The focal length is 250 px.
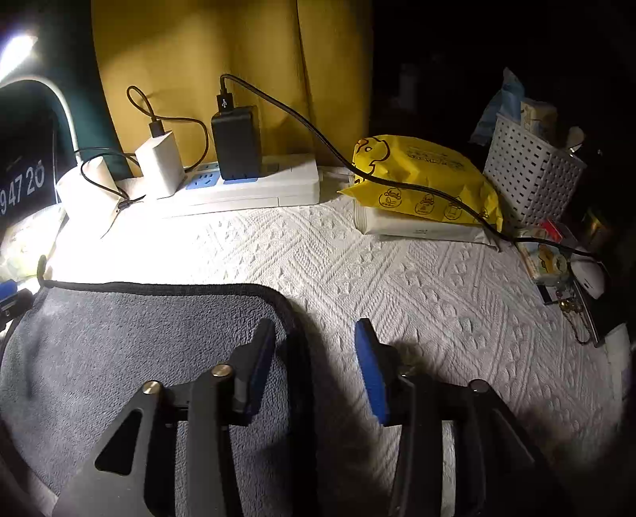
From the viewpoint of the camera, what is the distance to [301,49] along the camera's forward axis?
170mm

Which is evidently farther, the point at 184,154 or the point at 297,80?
the point at 184,154

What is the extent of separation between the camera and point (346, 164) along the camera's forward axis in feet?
0.50

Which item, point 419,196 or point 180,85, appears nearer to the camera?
point 419,196

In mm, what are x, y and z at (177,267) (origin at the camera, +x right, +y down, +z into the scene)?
(-113, 7, 178)

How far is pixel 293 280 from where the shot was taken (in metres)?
0.17

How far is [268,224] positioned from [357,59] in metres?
0.19

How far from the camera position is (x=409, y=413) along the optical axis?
0.194 feet

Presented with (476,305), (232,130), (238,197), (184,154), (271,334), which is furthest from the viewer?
(184,154)

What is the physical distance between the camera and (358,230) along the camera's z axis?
0.688 feet

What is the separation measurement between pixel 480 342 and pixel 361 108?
0.812 ft

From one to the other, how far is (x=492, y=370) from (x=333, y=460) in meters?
0.12

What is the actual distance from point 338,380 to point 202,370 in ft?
0.26

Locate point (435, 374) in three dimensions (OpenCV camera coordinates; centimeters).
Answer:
(7.3, 6.9, 12.3)

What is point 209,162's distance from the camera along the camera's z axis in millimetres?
259

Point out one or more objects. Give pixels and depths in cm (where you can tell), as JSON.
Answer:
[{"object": "towel", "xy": [131, 342], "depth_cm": 12.6}, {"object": "yellow wipes pack", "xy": [422, 178], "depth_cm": 16.0}, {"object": "white basket", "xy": [529, 175]}]

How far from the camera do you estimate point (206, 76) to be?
18.3 cm

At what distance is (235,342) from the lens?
0.434ft
